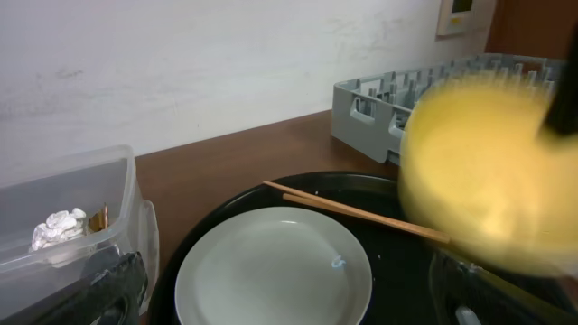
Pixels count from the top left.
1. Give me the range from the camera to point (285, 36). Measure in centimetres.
61.7
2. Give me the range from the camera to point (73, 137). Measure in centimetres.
51.1
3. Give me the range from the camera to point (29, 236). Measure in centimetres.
36.0
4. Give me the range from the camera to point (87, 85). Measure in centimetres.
49.0
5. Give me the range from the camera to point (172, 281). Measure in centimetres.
28.5
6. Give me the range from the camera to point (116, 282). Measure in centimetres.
7.9
